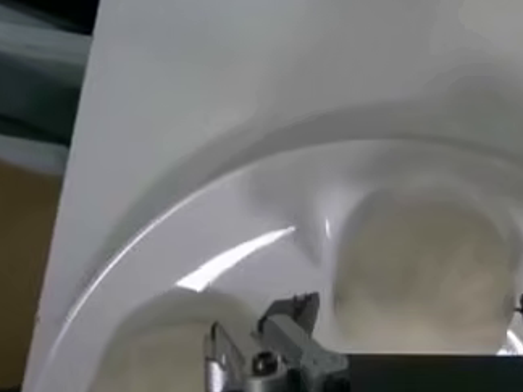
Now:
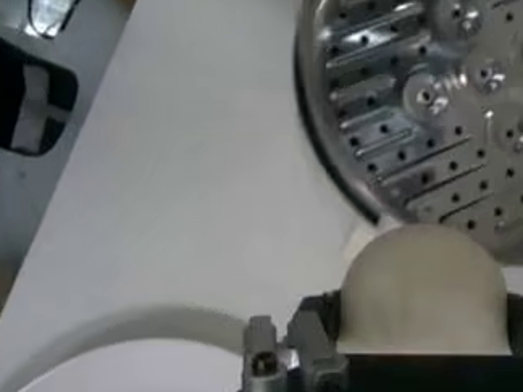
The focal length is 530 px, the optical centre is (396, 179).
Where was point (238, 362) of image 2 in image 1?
[494, 181]
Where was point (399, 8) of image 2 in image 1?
out of view
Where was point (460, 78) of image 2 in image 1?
out of view
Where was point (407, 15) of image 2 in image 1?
out of view
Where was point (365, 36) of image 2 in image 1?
out of view
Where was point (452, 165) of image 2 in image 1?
out of view
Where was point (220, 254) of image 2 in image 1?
out of view
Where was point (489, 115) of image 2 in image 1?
out of view
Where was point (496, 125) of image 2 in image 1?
out of view
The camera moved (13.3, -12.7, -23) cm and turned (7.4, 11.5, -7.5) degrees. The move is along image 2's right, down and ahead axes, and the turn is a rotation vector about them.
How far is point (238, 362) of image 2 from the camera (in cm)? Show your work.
Match in image 1: (494, 181)
Lens distortion: small
Corrected for the turn = (494, 181) rotated by (-7.4, -11.5, 7.5) degrees = (382, 255)
Disparity in x = 382 - 238 = 144 px
Pixels from centre = 382 - 396 = -14 px
Depth = (focal length * move right - pixels from centre * move ahead) / disparity = (530 * 13.3 - (-14) * (-23)) / 144 = (7049 - 322) / 144 = 6727 / 144 = 46.7 cm
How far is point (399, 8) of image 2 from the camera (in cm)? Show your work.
Match in image 1: out of view, so can't triangulate
Depth ≈ 41.3 cm
